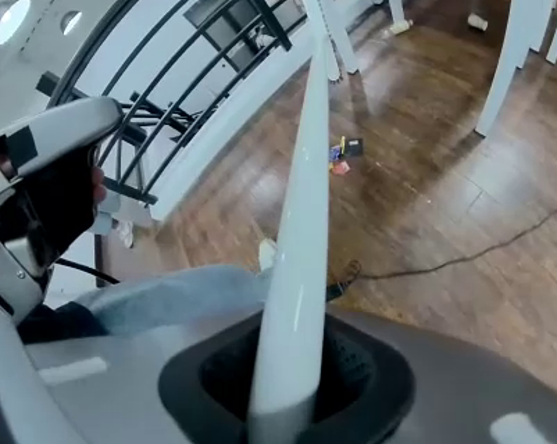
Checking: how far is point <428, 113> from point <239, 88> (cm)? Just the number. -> 116.7
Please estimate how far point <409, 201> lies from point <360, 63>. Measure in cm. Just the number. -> 86.2
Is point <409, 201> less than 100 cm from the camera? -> Yes
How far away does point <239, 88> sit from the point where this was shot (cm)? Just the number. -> 125.1
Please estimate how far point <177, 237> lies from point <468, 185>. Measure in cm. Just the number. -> 158.9
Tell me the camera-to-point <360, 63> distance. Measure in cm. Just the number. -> 92.8
